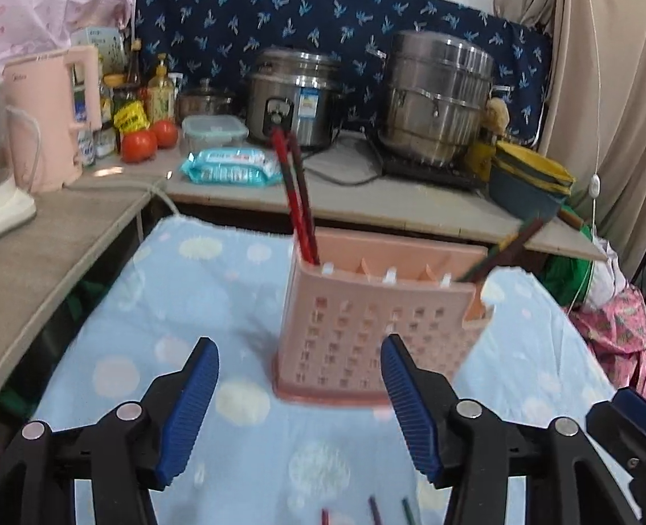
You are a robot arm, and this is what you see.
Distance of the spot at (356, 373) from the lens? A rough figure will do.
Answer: Maybe 11 in.
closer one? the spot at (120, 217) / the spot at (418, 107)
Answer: the spot at (120, 217)
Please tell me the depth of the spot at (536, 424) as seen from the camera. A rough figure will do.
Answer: That's 12 in.
